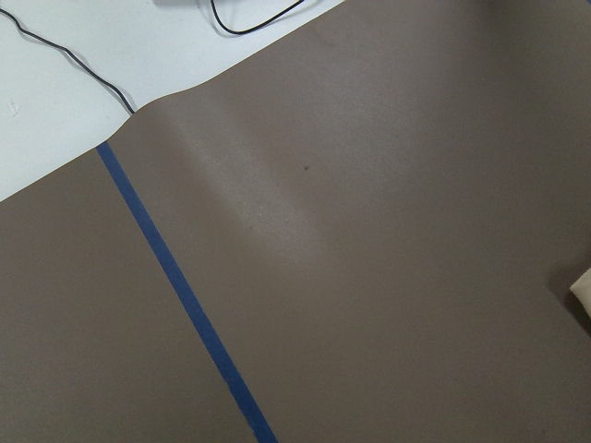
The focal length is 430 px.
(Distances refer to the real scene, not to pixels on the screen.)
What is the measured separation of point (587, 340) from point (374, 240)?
0.455ft

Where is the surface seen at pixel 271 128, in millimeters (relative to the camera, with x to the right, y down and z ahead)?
(-19, -74, 331)

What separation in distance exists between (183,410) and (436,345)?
159 millimetres

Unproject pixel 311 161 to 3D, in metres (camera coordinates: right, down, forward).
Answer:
(0.012, -0.046, 0.317)

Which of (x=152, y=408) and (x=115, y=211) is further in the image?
(x=115, y=211)

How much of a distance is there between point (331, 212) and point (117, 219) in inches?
6.12

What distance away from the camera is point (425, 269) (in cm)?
27.9

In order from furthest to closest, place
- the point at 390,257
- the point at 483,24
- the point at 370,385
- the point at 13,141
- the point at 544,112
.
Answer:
1. the point at 13,141
2. the point at 483,24
3. the point at 544,112
4. the point at 390,257
5. the point at 370,385

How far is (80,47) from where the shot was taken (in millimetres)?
513

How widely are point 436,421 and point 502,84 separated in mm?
246

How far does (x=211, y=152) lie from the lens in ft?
1.076

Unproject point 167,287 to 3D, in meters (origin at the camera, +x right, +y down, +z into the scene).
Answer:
(-0.087, 0.043, 0.291)

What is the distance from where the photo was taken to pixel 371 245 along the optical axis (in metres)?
0.289

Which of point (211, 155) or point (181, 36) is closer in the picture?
point (211, 155)

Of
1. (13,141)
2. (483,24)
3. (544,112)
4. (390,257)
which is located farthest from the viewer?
(13,141)

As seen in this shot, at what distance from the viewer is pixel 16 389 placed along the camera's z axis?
0.275 metres

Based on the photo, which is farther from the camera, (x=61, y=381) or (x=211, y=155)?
(x=211, y=155)

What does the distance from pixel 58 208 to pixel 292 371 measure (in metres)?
0.212

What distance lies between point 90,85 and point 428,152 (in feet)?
1.277

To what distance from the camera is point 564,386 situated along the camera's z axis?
247 millimetres

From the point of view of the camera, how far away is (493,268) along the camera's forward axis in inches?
10.85

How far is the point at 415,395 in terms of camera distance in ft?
0.828

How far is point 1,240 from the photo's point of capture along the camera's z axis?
316 millimetres
